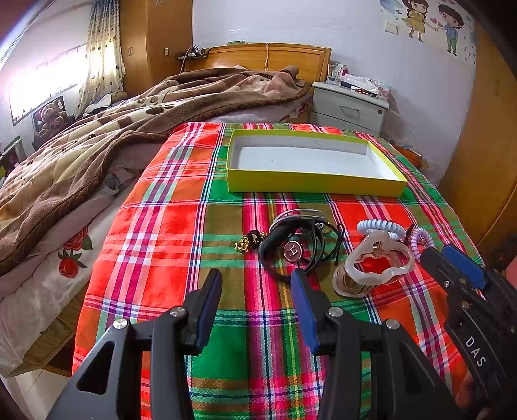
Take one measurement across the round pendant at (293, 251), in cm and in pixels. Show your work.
Physical span ≈ 2.1 cm
Edge pixels: (293, 240), (293, 262)
Span in pixels = 262 − 240 = 22 px
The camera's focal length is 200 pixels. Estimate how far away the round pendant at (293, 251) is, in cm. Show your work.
Depth = focal length × physical span / span in pixels = 200 × 2.1 / 22 = 19.1 cm
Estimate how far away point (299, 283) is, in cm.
10.3
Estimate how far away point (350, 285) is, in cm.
15.4
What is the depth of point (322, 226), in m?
0.195
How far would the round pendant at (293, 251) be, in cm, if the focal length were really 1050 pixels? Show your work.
Depth = focal length × physical span / span in pixels = 1050 × 2.1 / 22 = 100.2 cm
